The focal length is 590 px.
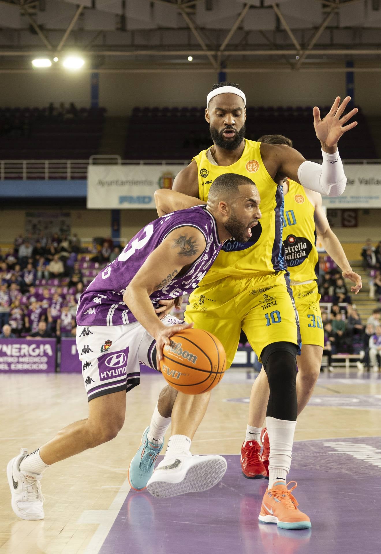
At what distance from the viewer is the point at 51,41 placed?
80.0 ft

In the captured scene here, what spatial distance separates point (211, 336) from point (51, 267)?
18584mm

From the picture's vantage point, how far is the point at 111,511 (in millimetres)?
3279

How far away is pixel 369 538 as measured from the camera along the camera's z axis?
9.14 ft

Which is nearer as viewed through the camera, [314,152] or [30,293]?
[30,293]

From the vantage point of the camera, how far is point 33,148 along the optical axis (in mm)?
25578

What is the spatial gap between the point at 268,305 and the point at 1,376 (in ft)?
38.1

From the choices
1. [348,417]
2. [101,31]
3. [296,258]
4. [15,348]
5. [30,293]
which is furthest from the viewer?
[101,31]

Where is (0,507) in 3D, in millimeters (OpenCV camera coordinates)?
(-1087, 1316, 3387)

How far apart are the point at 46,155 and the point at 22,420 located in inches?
798

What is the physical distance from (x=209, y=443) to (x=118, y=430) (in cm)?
220

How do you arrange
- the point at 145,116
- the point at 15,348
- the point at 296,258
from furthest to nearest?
1. the point at 145,116
2. the point at 15,348
3. the point at 296,258

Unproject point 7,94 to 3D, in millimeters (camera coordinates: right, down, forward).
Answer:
(-8594, -8540, 27797)

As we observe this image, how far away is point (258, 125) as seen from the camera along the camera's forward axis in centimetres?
2598

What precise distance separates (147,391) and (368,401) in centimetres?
367

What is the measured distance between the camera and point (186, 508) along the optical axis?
338 centimetres

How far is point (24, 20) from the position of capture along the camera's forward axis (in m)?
22.7

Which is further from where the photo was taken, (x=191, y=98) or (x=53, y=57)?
(x=191, y=98)

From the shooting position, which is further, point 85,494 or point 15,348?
point 15,348

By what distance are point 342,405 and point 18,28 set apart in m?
19.7

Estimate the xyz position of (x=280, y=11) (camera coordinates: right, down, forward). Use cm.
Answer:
(299, -878, 1959)

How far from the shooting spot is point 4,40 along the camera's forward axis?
77.0 ft

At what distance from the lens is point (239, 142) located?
12.2 ft
